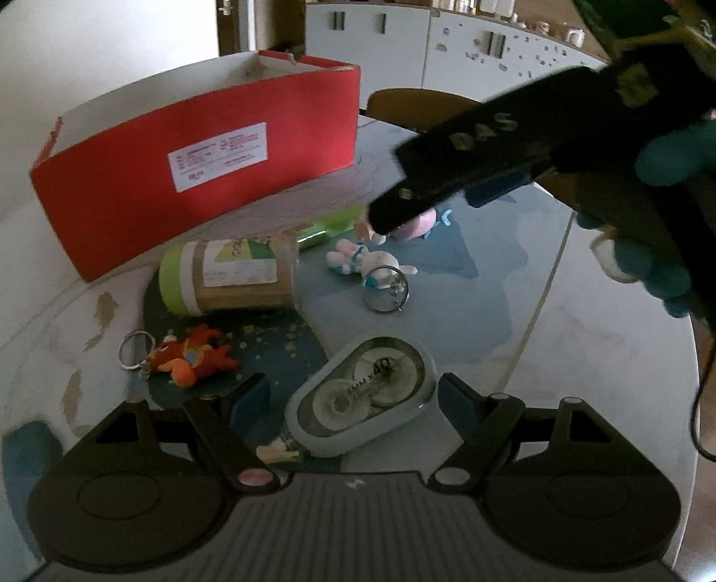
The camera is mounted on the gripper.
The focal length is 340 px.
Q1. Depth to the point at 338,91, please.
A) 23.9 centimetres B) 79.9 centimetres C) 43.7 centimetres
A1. A) 23.9 centimetres

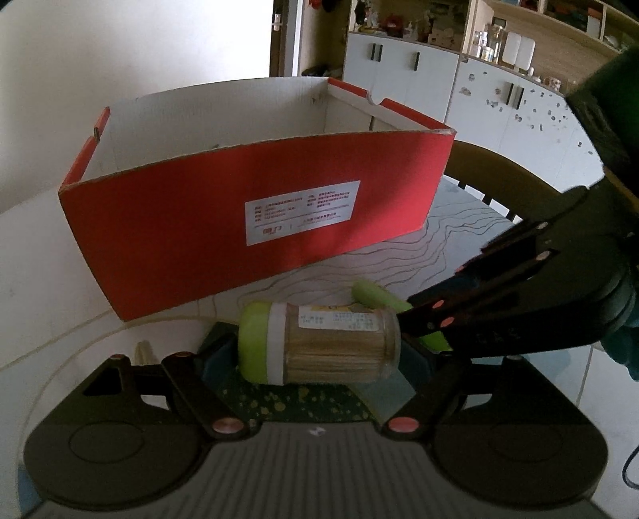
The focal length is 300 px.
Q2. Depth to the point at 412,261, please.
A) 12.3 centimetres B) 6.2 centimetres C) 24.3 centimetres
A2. C) 24.3 centimetres

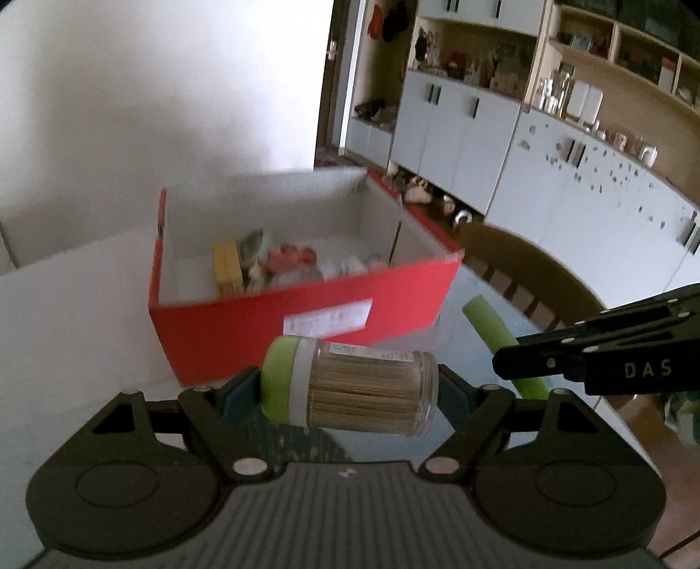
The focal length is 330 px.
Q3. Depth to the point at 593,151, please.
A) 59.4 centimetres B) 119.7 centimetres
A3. B) 119.7 centimetres

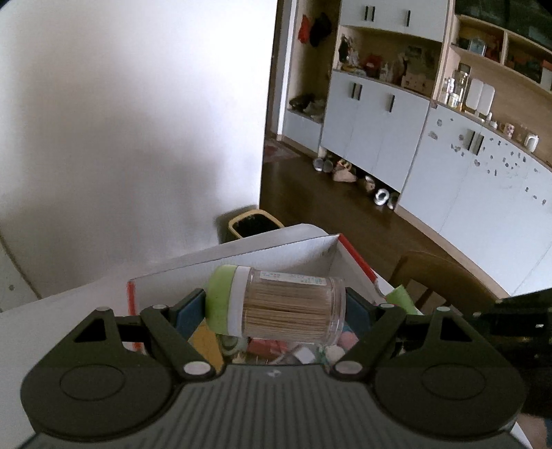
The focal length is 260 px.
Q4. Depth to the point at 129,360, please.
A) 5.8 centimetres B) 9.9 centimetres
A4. A) 5.8 centimetres

